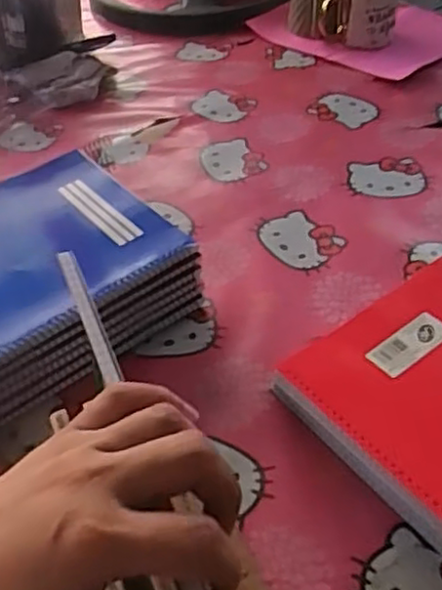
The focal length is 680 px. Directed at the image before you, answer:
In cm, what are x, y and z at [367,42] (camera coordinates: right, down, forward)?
(21.1, -36.4, 97.1)

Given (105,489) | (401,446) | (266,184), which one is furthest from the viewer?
(266,184)

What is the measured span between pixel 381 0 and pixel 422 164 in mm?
297

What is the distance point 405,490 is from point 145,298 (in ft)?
0.790

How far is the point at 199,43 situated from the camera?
1.007 metres

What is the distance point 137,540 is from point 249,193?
54.2 cm

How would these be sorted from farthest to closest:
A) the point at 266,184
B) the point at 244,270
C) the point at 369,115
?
the point at 369,115
the point at 266,184
the point at 244,270

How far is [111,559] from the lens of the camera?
254mm

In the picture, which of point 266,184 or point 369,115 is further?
point 369,115

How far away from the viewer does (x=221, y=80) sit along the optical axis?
925mm

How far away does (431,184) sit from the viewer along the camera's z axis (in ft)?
2.493

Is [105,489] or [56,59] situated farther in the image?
[56,59]

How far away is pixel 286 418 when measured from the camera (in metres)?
0.558

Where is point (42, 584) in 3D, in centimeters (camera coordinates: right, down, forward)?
(-6.5, 10.3, 25.5)

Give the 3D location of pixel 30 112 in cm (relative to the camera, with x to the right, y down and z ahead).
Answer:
(-25.9, -24.8, 87.7)

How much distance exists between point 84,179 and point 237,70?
38.1 centimetres

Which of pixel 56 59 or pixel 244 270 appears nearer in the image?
pixel 244 270

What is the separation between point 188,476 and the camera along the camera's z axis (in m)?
0.275

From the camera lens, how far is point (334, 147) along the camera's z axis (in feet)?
2.658

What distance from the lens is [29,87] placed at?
890 millimetres

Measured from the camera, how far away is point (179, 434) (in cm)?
28.2

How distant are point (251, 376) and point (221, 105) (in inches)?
16.85

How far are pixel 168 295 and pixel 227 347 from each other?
0.068m
